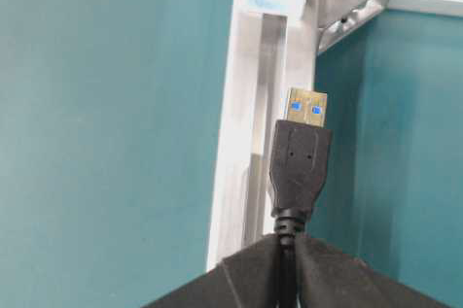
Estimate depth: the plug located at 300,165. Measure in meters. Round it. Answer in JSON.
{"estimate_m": 0.16}
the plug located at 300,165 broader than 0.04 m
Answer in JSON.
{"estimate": false}
